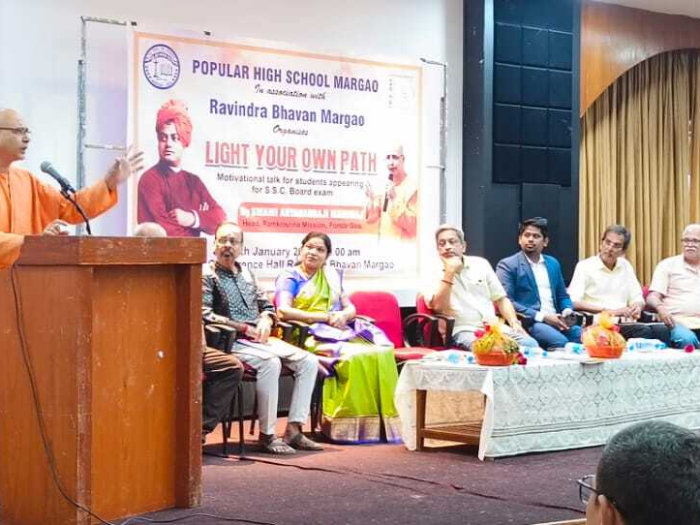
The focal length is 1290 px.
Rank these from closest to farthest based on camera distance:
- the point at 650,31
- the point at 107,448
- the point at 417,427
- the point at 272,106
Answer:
the point at 107,448 < the point at 417,427 < the point at 272,106 < the point at 650,31

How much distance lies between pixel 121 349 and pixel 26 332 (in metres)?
0.28

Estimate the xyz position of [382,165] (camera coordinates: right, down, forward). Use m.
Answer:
(0.19, -0.57, 7.54)

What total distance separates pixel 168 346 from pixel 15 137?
96 cm

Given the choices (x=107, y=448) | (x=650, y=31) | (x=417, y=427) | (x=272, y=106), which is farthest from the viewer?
(x=650, y=31)

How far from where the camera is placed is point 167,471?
406 centimetres

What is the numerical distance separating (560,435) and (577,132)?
10.1 feet

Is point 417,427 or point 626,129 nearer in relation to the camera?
point 417,427

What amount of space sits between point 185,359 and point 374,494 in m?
1.02

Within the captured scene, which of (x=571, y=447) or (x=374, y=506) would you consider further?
(x=571, y=447)

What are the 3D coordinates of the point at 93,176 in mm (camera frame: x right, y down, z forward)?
(-1273, -425, 6446)

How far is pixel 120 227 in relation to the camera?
6565 millimetres

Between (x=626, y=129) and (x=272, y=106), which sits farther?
(x=626, y=129)

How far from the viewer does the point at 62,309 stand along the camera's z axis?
3.71 meters

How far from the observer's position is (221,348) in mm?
5689

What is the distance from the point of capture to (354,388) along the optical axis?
6.01 metres

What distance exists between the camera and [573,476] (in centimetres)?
515

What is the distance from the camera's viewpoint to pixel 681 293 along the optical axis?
7689mm

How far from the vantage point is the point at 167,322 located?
403 centimetres

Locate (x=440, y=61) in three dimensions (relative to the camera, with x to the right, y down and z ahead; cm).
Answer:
(54, -122, 783)

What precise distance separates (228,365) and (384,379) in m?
0.97

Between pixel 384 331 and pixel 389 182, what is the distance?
107cm

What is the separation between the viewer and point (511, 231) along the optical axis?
799 centimetres
